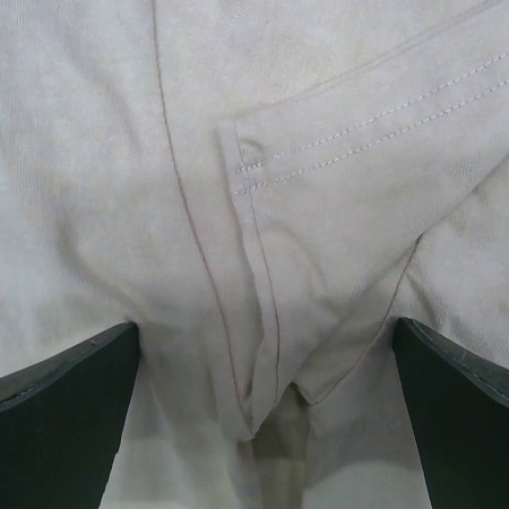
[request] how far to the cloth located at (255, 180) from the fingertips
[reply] 50 millimetres.
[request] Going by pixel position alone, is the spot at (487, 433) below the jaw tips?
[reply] Yes.
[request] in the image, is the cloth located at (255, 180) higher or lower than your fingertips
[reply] Higher.
